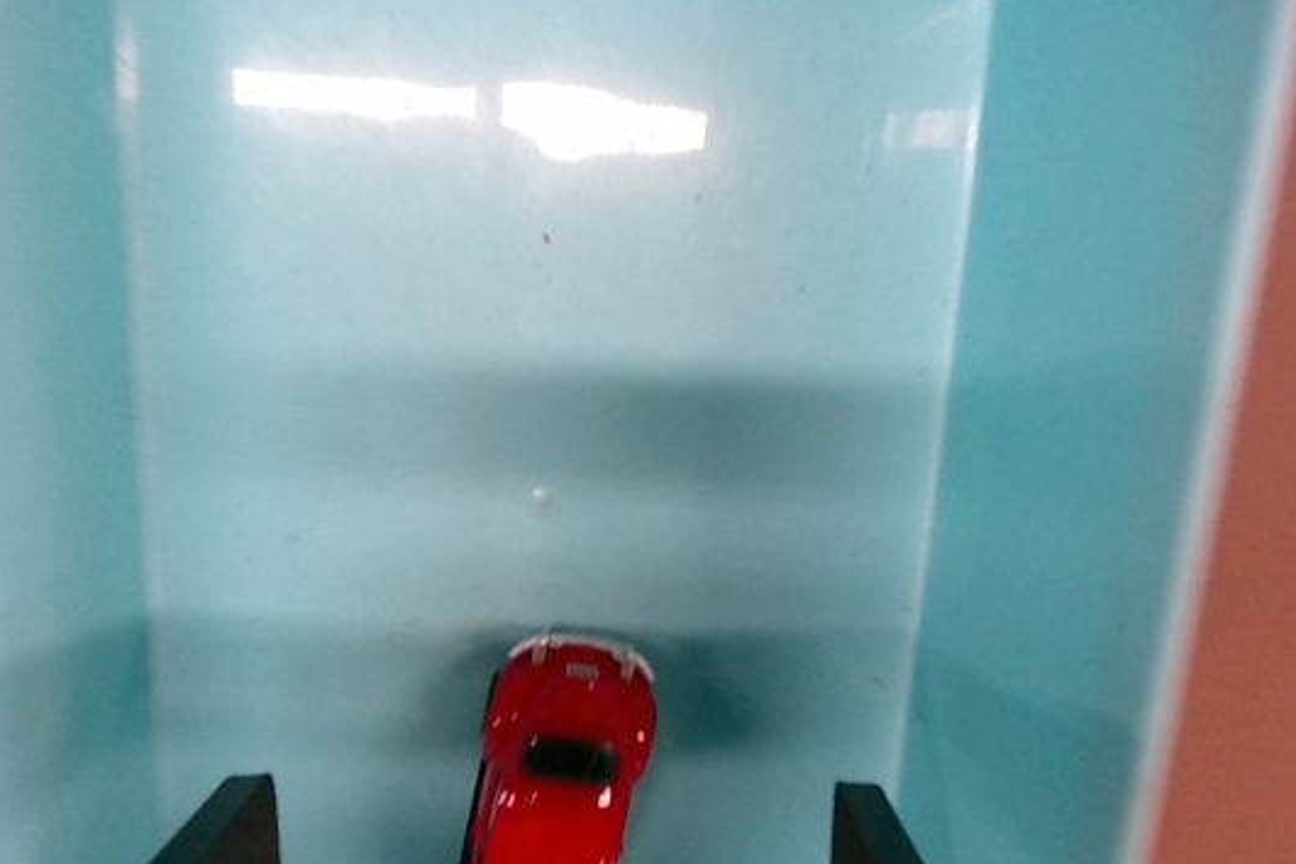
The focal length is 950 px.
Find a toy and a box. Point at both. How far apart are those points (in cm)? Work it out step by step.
Toy: at (567, 713), depth ≈ 23.6 cm
Box: at (379, 277), depth ≈ 25.0 cm
Offset across the image ≈ 12.3 cm
Depth offset = 25.0 - 23.6 = 1.4 cm
Total distance = sqrt(offset across the image^2 + depth offset^2) = sqrt(12.3^2 + 1.4^2) = 12.4 cm
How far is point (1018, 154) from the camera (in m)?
0.232
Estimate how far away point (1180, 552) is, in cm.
18.0
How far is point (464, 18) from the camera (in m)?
0.238
